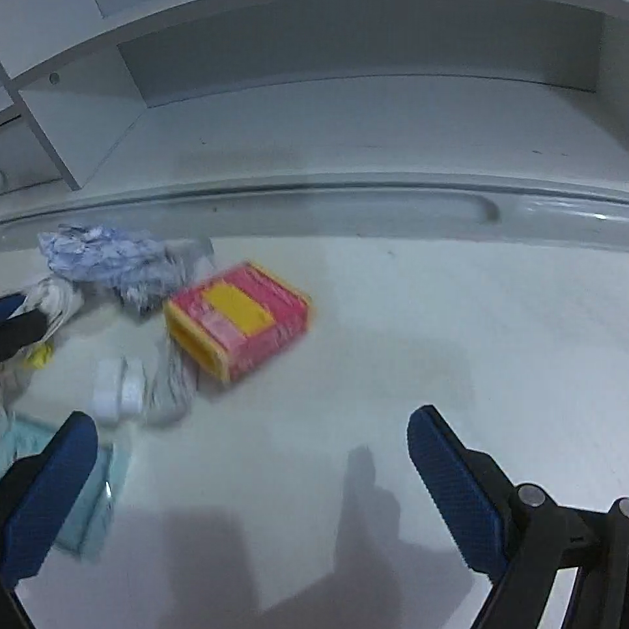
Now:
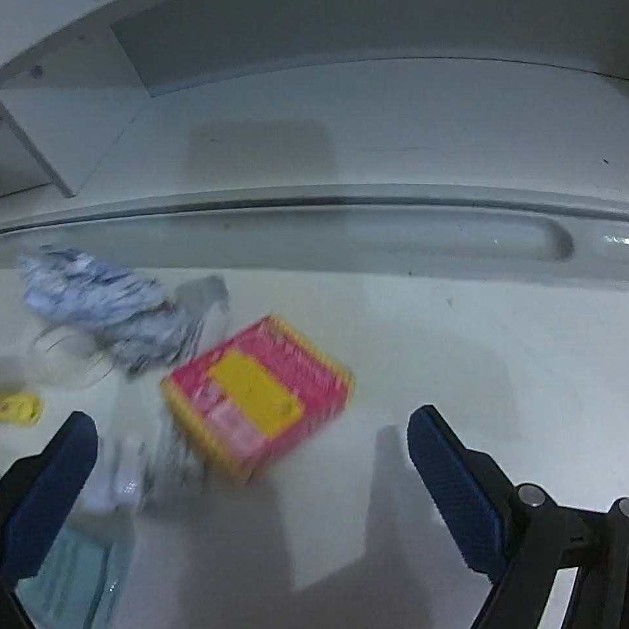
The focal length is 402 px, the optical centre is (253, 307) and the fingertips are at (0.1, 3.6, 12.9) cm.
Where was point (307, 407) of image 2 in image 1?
[277, 317]
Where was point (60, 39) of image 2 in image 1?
[78, 51]
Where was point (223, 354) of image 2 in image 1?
[212, 285]
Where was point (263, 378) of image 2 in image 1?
[242, 298]
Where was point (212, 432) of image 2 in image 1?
[203, 333]
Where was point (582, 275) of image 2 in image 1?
[507, 234]
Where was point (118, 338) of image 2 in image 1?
[130, 283]
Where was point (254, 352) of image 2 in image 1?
[236, 282]
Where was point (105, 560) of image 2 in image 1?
[106, 462]
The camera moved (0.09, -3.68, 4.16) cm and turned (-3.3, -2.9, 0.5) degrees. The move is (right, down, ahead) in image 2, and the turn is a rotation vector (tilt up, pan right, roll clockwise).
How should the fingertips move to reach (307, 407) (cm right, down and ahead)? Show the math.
Same point in image 1: (277, 317)
Lens distortion: small
Without the rotation = (277, 317) rotated by (3.3, 2.9, -0.5) degrees = (297, 294)
Parallax in y = 294 - 407 = -113 px
Pixels from centre = 294 - 307 = -13 px
Depth = (focal length · move down - pixels from centre · move ahead) / parallax = (402 · (-3.68) - (-13) · 4.16) / (-113) = (-1479.36 - (-54.08)) / (-113) = -1425.28 / (-113) = 12.6 cm
Right of the camera = (x - centre x) · depth / focal length = (307 - 253) · 12.6 / 402 = 1.7 cm
Down from the camera = (y - centre y) · depth / focal length = (407 - 307) · 12.6 / 402 = 3.1 cm
From the fingertips = (right, down, depth) - fingertips = (1.7, 3.1, 12.6) - (0.1, 3.6, 12.9) = (1.6, -0.5, -0.3) cm
Between the fingers? yes
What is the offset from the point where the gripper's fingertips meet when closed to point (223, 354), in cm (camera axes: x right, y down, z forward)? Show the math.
Same point in image 1: (212, 285)
Lens distortion: small
Without the rotation = (212, 285) rotated by (3.3, 2.9, -0.5) degrees = (232, 262)
Parallax in y = 262 - 354 = -92 px
Pixels from centre = 262 - 307 = -45 px
Depth = (focal length · move down - pixels from centre · move ahead) / parallax = (402 · (-3.68) - (-45) · 4.16) / (-92) = (-1479.36 - (-187.2)) / (-92) = -1292.16 / (-92) = 14.0 cm
Right of the camera = (x - centre x) · depth / focal length = (223 - 253) · 14.0 / 402 = -1.0 cm
Down from the camera = (y - centre y) · depth / focal length = (354 - 307) · 14.0 / 402 = 1.6 cm
From the fingertips = (right, down, depth) - fingertips = (-1.0, 1.6, 14.0) - (0.1, 3.6, 12.9) = (-1.1, -2.0, 1.1) cm
Between the fingers? no
